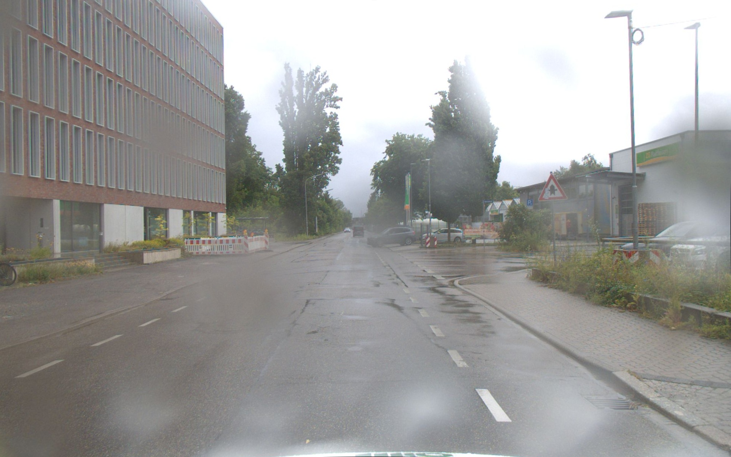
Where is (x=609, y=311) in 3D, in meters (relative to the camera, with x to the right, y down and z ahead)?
(4.25, 1.47, 10.97)

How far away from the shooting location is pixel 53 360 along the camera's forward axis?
8.39m

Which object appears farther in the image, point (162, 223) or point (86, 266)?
point (162, 223)

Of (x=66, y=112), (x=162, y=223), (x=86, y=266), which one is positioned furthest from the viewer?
(x=162, y=223)

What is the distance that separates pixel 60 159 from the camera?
3147cm

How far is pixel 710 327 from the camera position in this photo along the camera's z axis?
27.1 ft

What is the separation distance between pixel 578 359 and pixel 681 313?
2.45 meters

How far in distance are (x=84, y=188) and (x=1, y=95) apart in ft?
26.0

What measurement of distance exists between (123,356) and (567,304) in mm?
8253

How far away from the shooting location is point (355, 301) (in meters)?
13.8

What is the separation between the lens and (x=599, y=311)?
11144 mm

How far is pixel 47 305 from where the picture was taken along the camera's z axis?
50.8 ft

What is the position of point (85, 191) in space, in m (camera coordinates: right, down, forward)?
(-15.82, -1.77, 34.02)

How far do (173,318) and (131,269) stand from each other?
1868cm

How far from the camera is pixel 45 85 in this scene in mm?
30189

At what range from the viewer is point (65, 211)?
36986 mm

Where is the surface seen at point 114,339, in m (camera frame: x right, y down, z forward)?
(-4.22, 1.79, 10.07)

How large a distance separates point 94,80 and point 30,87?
6.59 meters

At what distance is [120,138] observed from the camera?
38586 mm

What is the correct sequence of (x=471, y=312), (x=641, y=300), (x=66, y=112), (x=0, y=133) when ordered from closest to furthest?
(x=641, y=300) → (x=471, y=312) → (x=0, y=133) → (x=66, y=112)

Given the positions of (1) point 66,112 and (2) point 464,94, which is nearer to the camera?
(1) point 66,112

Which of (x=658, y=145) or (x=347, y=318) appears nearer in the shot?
(x=347, y=318)

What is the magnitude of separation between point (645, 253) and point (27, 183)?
26705 mm
